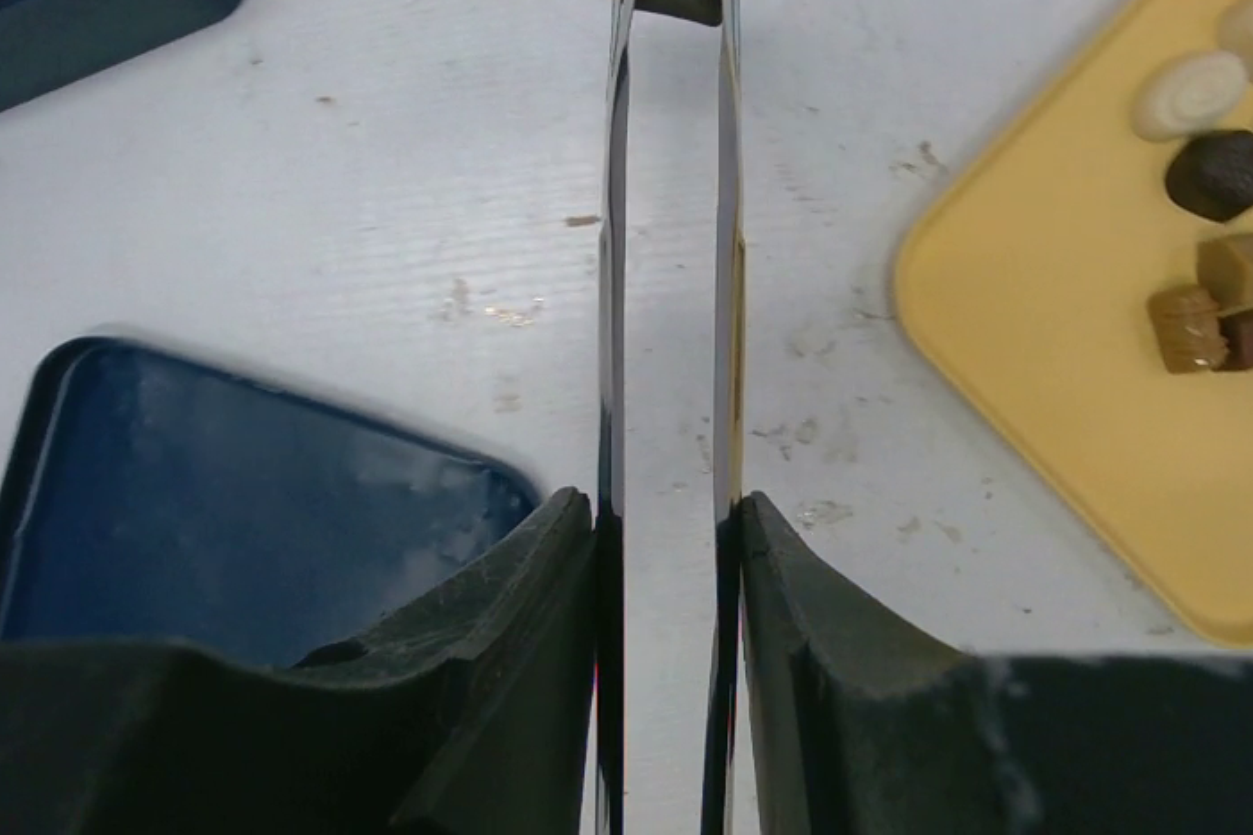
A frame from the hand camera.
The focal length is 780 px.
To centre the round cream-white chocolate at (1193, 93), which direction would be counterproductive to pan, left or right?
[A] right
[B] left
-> [B] left
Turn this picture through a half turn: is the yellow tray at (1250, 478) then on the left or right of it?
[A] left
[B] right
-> [A] left
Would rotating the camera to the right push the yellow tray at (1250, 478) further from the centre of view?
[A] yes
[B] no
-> [B] no
